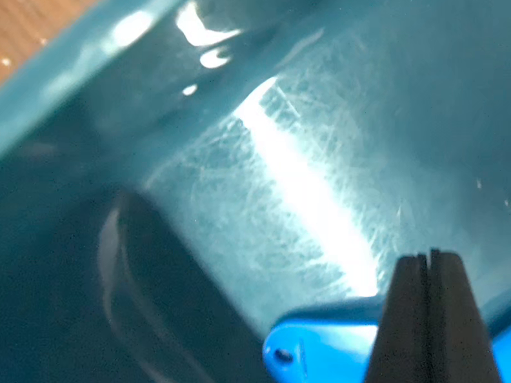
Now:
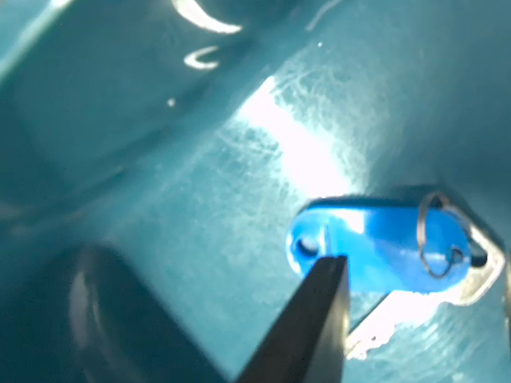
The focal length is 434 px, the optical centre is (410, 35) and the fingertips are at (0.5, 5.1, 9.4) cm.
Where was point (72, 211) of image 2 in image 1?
[113, 153]
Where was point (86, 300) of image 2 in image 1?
[116, 241]
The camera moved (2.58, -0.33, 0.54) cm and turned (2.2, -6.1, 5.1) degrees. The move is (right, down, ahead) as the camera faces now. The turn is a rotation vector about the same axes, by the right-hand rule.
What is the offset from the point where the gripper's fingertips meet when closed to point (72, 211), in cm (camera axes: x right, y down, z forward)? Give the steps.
Same point in image 1: (113, 153)
Lens distortion: small
Without the rotation = (113, 153) rotated by (-2.2, 6.1, -5.1) degrees = (185, 186)
Parallax in x = 185 - 72 = 113 px
Pixels from centre = 185 - 410 = -225 px
Depth = (focal length · move right - pixels from centre · move ahead) / parallax = (434 · 2.58 - (-225) · 0.54) / 113 = (1119.72 - (-121.5)) / 113 = 1241.22 / 113 = 11.0 cm
Right of the camera ≈ -8.6 cm
Down from the camera ≈ 4.2 cm
From the fingertips = (right, down, depth) - fingertips = (-8.6, 4.2, 11.0) - (0.5, 5.1, 9.4) = (-9.1, -0.9, 1.6) cm
Between the fingers? no
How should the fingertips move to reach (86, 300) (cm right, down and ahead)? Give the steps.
Same point in image 1: (116, 241)
Lens distortion: small
Without the rotation = (116, 241) rotated by (-2.2, 6.1, -5.1) degrees = (193, 271)
Parallax in x = 193 - 86 = 107 px
Pixels from centre = 193 - 410 = -217 px
Depth = (focal length · move right - pixels from centre · move ahead) / parallax = (434 · 2.58 - (-217) · 0.54) / 107 = (1119.72 - (-117.18)) / 107 = 1236.9 / 107 = 11.6 cm
Right of the camera ≈ -8.8 cm
Down from the camera ≈ 6.6 cm
From the fingertips = (right, down, depth) - fingertips = (-8.8, 6.6, 11.6) - (0.5, 5.1, 9.4) = (-9.3, 1.5, 2.2) cm
Between the fingers? no
